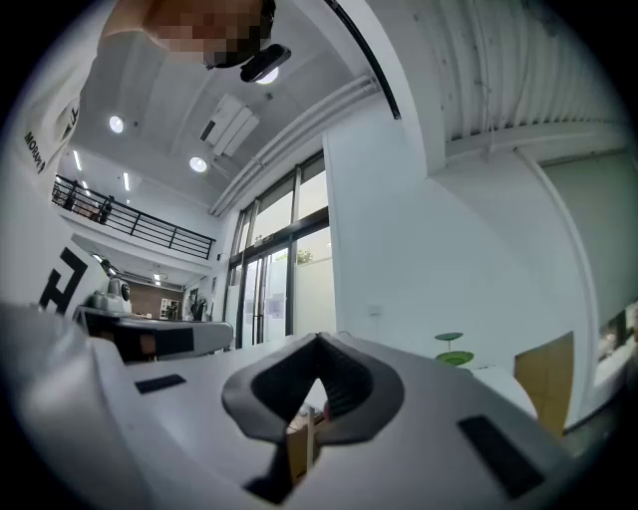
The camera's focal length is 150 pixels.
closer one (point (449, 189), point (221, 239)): Point (449, 189).
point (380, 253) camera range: 1.33 meters.
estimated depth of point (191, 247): 3.65 meters.
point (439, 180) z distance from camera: 1.13 meters.
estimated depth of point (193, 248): 3.70 meters.
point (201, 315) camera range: 2.98 meters.
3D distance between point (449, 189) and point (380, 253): 0.90 meters.
